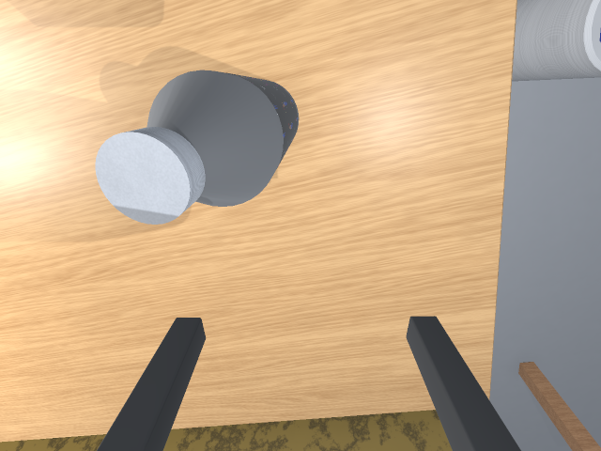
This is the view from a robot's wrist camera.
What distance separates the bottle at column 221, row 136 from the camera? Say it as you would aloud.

Eleven centimetres.

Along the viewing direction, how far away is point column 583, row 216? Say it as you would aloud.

One hundred four centimetres.

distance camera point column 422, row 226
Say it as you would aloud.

Thirty-two centimetres.

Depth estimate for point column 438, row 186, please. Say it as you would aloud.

Thirty centimetres.

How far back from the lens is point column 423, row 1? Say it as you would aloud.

Twenty-three centimetres.

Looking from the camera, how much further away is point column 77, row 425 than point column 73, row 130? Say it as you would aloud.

Twenty-five centimetres.

